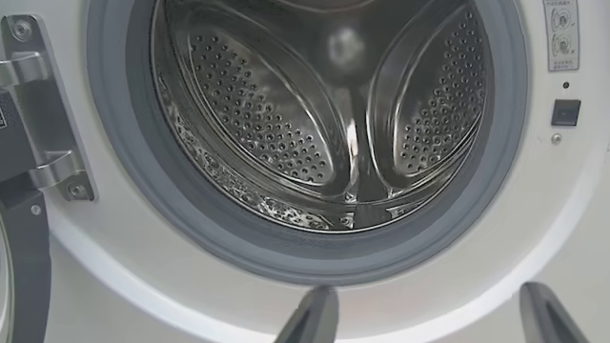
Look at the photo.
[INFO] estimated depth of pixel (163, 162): 414 millimetres
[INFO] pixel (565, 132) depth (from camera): 332 millimetres
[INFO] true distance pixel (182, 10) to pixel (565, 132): 324 millimetres
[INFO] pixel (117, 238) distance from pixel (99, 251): 18 millimetres
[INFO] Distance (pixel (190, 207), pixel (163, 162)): 41 millimetres
